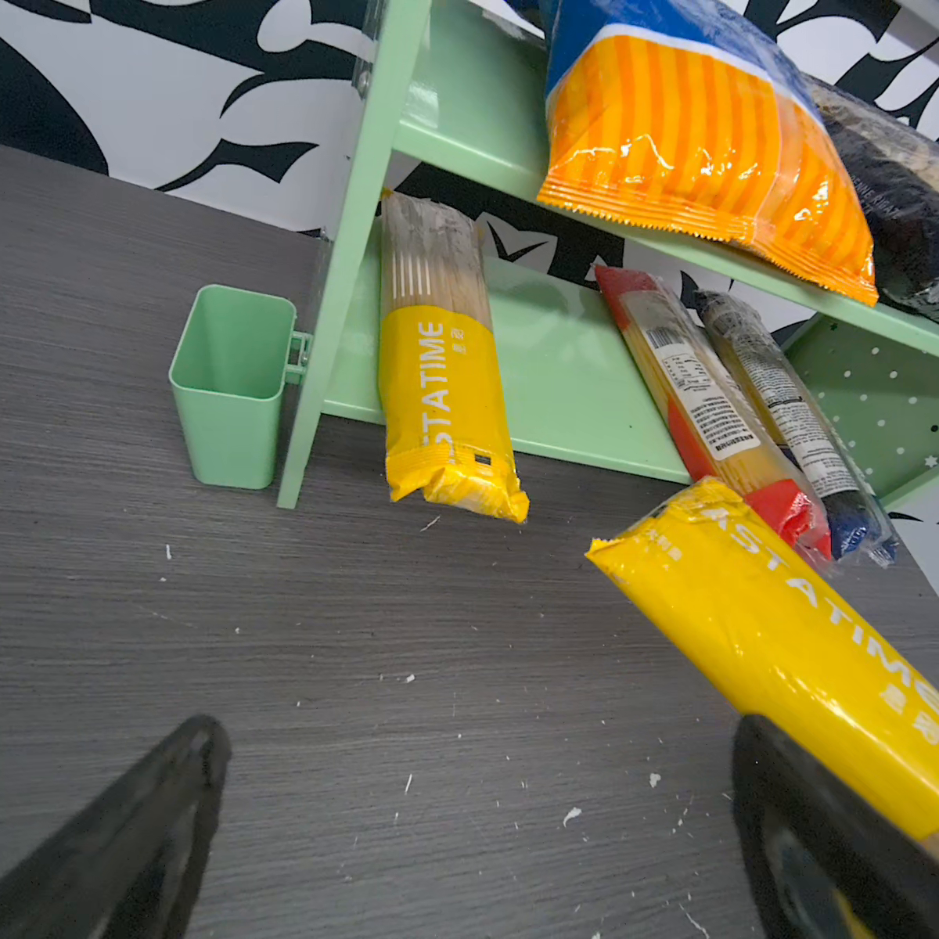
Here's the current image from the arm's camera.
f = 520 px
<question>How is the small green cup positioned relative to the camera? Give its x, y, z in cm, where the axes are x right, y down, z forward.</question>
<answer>-16.6, -7.3, 37.8</answer>
